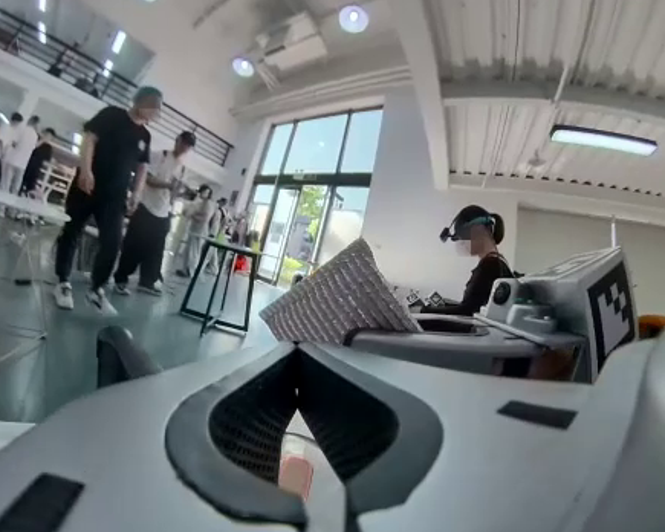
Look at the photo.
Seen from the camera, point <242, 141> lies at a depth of 5.5 meters.
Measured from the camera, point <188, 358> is 1.3 meters away.
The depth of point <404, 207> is 3.6 meters.
